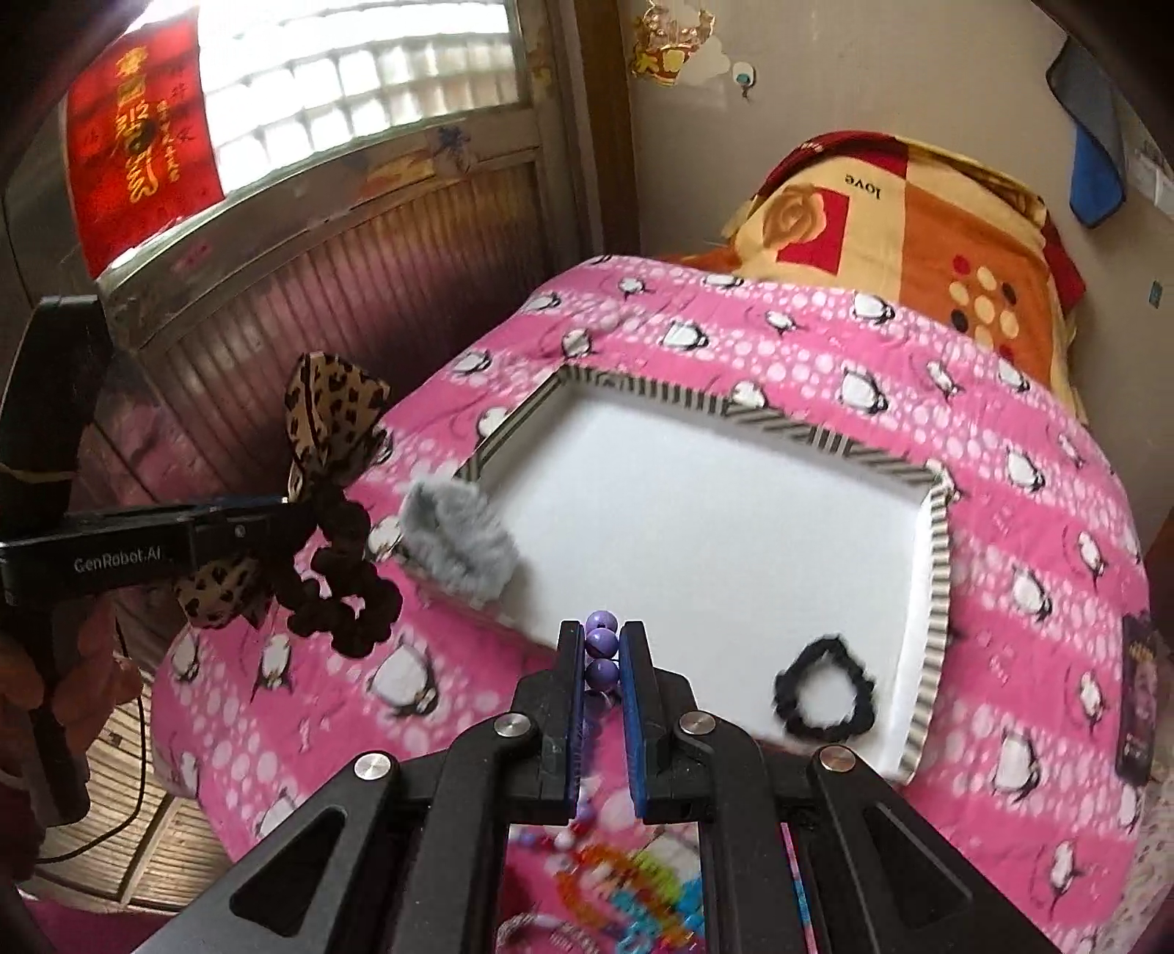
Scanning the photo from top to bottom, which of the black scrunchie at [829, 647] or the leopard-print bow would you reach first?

The leopard-print bow

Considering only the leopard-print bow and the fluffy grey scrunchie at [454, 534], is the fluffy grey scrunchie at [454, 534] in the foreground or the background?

The background

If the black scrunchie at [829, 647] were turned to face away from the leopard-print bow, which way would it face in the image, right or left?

Right

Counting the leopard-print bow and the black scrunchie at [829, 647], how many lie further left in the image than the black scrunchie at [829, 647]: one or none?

One

